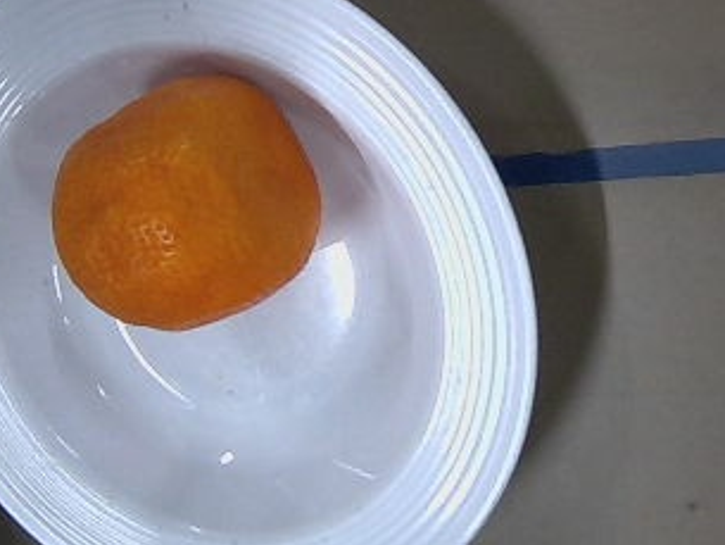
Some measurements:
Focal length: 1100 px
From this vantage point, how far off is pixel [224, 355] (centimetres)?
around 38.3 cm
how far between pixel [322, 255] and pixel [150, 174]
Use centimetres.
around 7.5 cm
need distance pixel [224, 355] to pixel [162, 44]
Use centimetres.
around 11.0 cm
